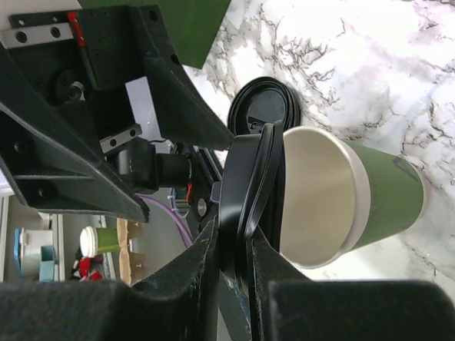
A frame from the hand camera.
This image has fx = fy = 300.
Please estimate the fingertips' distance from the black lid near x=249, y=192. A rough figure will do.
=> about 3 centimetres
